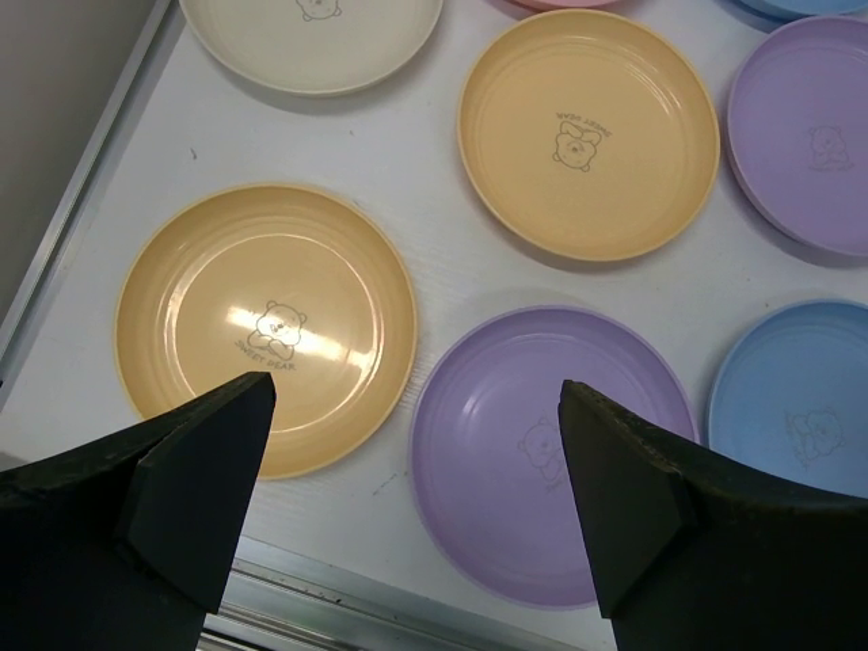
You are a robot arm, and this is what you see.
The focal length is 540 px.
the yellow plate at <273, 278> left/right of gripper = left
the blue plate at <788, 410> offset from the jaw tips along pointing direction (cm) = 12.4
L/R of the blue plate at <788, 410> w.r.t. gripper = right
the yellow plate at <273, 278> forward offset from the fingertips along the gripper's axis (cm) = 18.4
